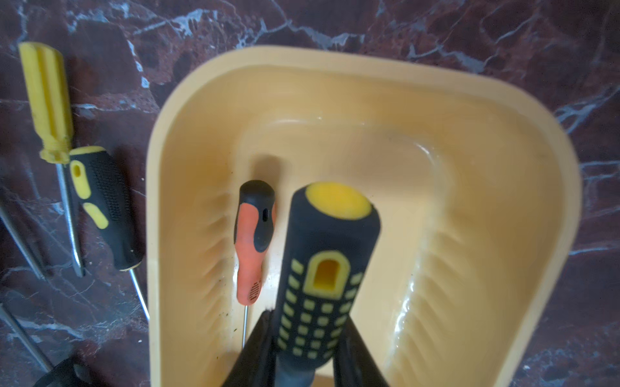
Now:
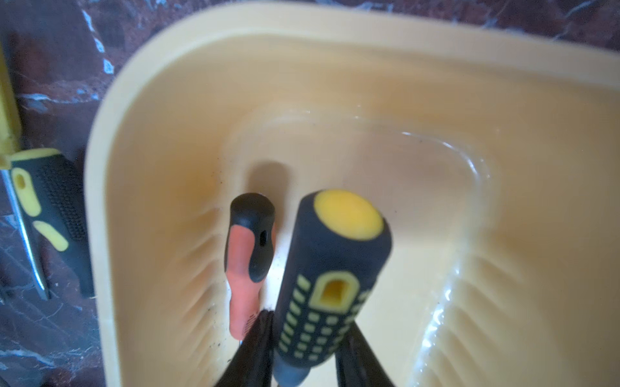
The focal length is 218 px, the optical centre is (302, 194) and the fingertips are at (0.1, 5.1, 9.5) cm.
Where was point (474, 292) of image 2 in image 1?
[440, 263]
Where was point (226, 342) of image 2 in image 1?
[234, 312]
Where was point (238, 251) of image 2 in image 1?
[245, 224]
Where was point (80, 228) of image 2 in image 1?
[117, 210]
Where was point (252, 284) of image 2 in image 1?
[256, 254]
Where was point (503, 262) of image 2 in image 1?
[462, 237]
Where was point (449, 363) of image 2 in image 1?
[421, 324]
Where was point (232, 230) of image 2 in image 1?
[241, 207]
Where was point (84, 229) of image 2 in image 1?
[120, 211]
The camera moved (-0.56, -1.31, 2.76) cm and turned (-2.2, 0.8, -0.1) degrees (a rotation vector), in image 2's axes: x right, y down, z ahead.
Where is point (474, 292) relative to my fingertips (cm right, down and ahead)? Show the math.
Match in image 1: (440, 263)
Lens distortion: small
With the camera's turn undone = (440, 263) rotated by (2.2, -0.8, 0.1) degrees = (434, 254)
Disparity in x = 434 − 474 = -40 px
Pixels from centre = 434 − 302 = 132 px
Depth = (focal length × move right − pixels from centre × move ahead) / disparity = (218 × (-0.56) − 132 × 2.76) / (-40) = (-122.08 − 364.32) / (-40) = -486.4 / (-40) = 12.2 cm
Right of the camera ≈ 9.7 cm
Down from the camera ≈ 5.1 cm
From the fingertips = (right, down, depth) − fingertips = (9.7, 5.1, 12.2) − (0.1, 5.1, 9.5) = (9.6, 0.0, 2.7) cm
Would closing now pinch that exact spot? no
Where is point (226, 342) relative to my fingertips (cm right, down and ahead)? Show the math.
Match in image 1: (234, 312)
Lens distortion: small
With the camera's turn undone = (234, 312) rotated by (2.2, -0.8, 0.1) degrees = (232, 302)
Disparity in y = 302 − 342 = -40 px
Pixels from centre = 302 − 194 = 108 px
Depth = (focal length × move down − pixels from centre × move ahead) / disparity = (218 × (-1.31) − 108 × 2.76) / (-40) = (-285.58 − 298.08) / (-40) = -583.66 / (-40) = 14.6 cm
Right of the camera ≈ -5.1 cm
Down from the camera ≈ 9.3 cm
From the fingertips = (right, down, depth) − fingertips = (-5.1, 9.3, 14.6) − (0.1, 5.1, 9.5) = (-5.2, 4.2, 5.1) cm
Would closing now pinch that exact spot? no
